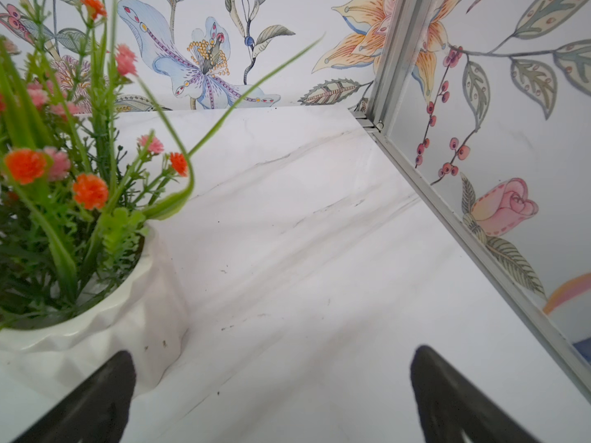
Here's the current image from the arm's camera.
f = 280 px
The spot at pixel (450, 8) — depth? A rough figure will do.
Around 36 cm.
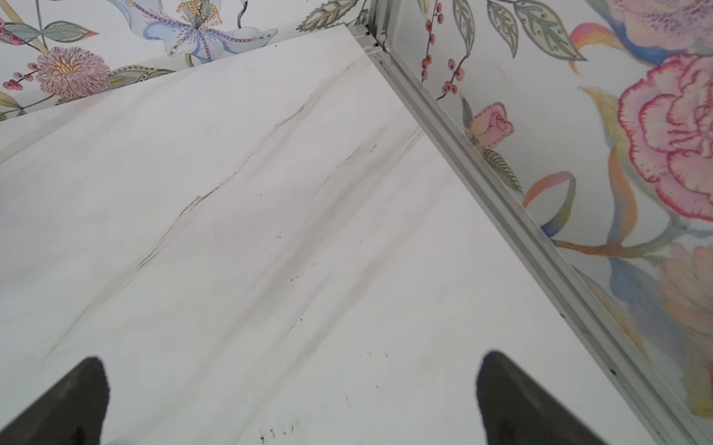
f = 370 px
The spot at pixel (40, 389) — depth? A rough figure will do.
Around 30 cm.
